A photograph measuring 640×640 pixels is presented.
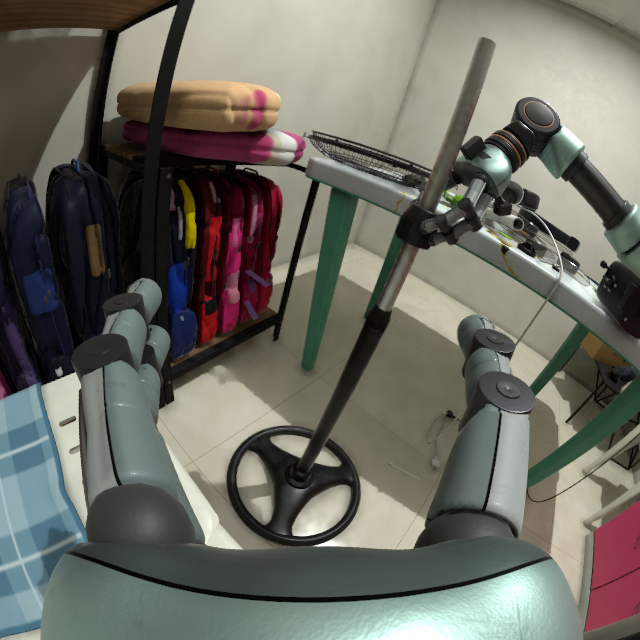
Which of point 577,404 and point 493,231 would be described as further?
point 577,404

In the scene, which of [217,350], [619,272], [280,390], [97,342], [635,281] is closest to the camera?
[97,342]

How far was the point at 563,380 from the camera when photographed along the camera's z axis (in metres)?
1.69

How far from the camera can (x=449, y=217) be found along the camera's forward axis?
1.016 feet

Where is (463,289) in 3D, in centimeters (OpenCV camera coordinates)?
(107.4, -22.8, 210.3)

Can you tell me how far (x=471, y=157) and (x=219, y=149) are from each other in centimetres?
51.6

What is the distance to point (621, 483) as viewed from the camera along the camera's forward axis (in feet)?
3.14

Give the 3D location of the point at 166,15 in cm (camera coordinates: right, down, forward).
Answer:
(-45.5, -90.2, 49.1)

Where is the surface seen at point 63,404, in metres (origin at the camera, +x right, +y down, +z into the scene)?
(-0.373, 0.123, 0.321)

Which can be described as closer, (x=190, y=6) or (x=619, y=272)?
(x=190, y=6)

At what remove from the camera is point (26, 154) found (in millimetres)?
449

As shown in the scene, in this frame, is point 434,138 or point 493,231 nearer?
point 493,231

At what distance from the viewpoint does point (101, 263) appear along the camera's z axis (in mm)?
512

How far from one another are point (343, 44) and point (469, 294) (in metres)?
1.85

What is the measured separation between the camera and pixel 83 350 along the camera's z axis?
0.213 feet

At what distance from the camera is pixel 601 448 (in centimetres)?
117.6

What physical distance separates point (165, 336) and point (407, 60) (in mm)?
2404

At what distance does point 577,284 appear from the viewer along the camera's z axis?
22.16 inches

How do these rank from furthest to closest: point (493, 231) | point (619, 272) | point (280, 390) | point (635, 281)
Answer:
point (280, 390)
point (493, 231)
point (619, 272)
point (635, 281)

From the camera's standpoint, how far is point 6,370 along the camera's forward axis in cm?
47.2

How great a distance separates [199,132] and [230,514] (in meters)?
0.91

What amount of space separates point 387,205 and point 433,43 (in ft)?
6.72

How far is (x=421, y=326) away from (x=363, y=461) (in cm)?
99.9
